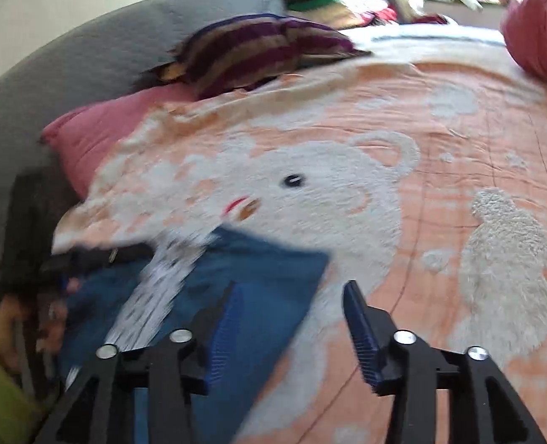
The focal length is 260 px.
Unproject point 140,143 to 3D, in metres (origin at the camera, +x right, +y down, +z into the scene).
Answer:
(-0.344, -0.201, 0.583)

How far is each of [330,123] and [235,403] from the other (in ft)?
1.274

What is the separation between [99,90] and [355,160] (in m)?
0.885

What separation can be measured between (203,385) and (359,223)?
0.198 metres

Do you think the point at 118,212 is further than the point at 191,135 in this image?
No

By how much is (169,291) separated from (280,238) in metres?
0.114

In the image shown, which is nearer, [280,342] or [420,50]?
[280,342]

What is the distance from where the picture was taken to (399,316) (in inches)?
6.01

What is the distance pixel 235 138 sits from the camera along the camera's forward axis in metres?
0.479

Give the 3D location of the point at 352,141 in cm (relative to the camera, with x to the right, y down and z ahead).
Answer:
(10.5, -11.0, 32.7)

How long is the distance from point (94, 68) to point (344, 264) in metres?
1.001

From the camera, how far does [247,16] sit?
644 mm

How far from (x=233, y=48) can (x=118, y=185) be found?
48.7cm

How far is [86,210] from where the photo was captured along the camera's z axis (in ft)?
1.651

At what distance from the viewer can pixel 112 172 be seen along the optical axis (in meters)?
0.544

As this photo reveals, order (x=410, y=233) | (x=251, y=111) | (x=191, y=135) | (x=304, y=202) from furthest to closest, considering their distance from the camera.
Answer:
(x=191, y=135) > (x=251, y=111) > (x=304, y=202) > (x=410, y=233)

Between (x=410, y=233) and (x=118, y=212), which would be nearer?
(x=410, y=233)

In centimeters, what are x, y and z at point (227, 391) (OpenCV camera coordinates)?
(-3.2, 10.8, 13.8)

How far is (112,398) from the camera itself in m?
0.048

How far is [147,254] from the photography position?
208 mm

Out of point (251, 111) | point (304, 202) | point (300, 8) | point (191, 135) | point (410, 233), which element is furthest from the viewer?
point (300, 8)

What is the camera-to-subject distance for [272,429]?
120 mm

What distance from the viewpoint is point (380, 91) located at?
16.34 inches
